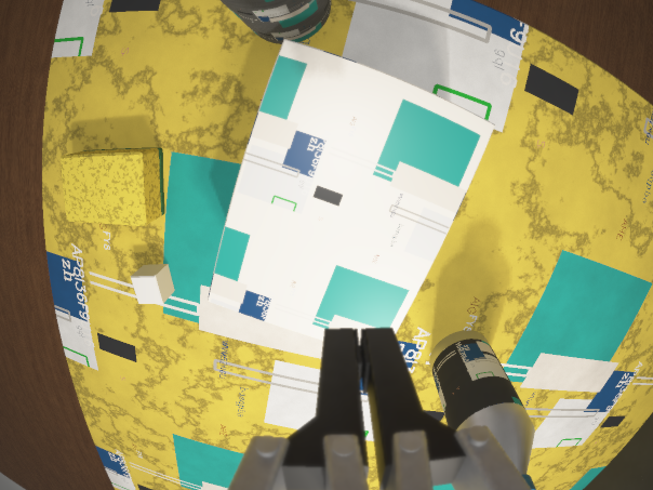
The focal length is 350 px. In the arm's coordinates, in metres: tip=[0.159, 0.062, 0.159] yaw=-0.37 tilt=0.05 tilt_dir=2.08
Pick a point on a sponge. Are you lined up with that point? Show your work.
Sponge: pixel (114, 186)
Where the gripper would land: (350, 237)
Error right in the picture ≈ -0.188 m
Error up in the picture ≈ 0.026 m
Picture right, in the arm's axes = (cos(yaw), sin(yaw)) = (cos(-0.37), sin(-0.37)) = (0.932, -0.362)
Picture up, in the arm's axes = (-sin(yaw), cos(yaw)) = (0.362, 0.932)
Move = error right × picture right + error up × picture up = -0.188 × (0.932, -0.362) + 0.026 × (0.362, 0.932) = (-0.166, 0.092) m
Goal = tip + move = (0.159, 0.062) + (-0.166, 0.092) = (-0.007, 0.154) m
Length of the move = √((-0.166)² + 0.092²) = 0.190 m
Lined up (within 0.02 m)? 0.190 ≥ 0.02, so no
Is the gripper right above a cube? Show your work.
Cube: pixel (152, 283)
Where the gripper would land: (350, 237)
Error right in the picture ≈ -0.170 m
Error up in the picture ≈ -0.064 m
Picture right, in the arm's axes = (cos(yaw), sin(yaw)) = (cos(-0.37), sin(-0.37)) = (0.932, -0.362)
Picture up, in the arm's axes = (-sin(yaw), cos(yaw)) = (0.362, 0.932)
Move = error right × picture right + error up × picture up = -0.170 × (0.932, -0.362) + (-0.064) × (0.362, 0.932) = (-0.182, 0.002) m
Goal = tip + move = (0.159, 0.062) + (-0.182, 0.002) = (-0.023, 0.064) m
Length of the move = √((-0.182)² + 0.002²) = 0.182 m
Lined up (within 0.02 m)? 0.182 ≥ 0.02, so no
